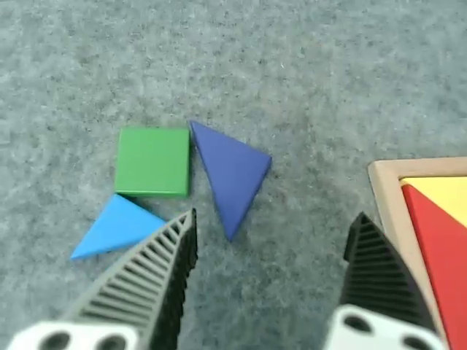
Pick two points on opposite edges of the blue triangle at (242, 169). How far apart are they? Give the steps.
Physical size ≈ 3.3 cm
Endpoints: (209, 181), (270, 161)
Size in the image = √((270 − 209)² + (181 − 161)²) = 64 px
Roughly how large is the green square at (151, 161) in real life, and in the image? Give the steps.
Physical size ≈ 3.4 cm
Endpoints: (116, 161), (188, 162)
Size in the image = √((188 − 116)² + (162 − 161)²) = 72 px
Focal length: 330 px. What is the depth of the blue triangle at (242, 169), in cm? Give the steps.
Distance from the camera = focal length × physical size ÷ size in the image = 330 × 3.3 ÷ 64 = 17.0 cm
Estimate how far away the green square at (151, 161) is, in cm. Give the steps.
Distance from the camera = focal length × physical size ÷ size in the image = 330 × 3.4 ÷ 72 = 15.6 cm
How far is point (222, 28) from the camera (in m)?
0.217
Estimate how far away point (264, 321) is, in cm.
14.7
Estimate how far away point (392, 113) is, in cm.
20.3
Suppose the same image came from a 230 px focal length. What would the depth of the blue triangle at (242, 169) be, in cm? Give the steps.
Distance from the camera = focal length × physical size ÷ size in the image = 230 × 3.3 ÷ 64 = 11.9 cm
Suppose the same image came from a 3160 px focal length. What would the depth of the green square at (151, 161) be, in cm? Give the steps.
Distance from the camera = focal length × physical size ÷ size in the image = 3160 × 3.4 ÷ 72 = 149.2 cm
